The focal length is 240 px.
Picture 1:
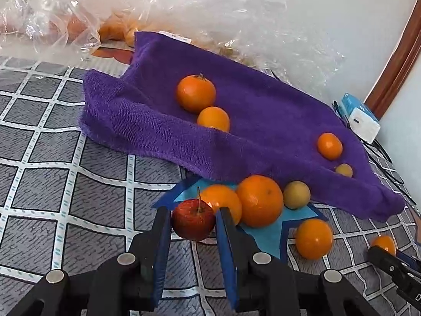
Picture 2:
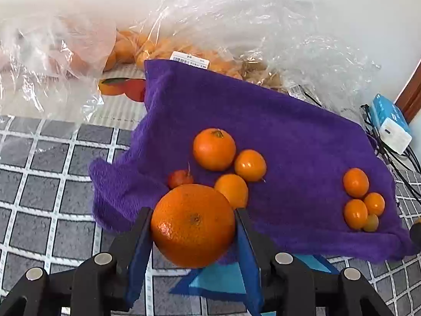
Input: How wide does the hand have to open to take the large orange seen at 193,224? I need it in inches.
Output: 1.5 in
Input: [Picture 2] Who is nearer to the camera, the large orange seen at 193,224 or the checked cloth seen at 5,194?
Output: the large orange
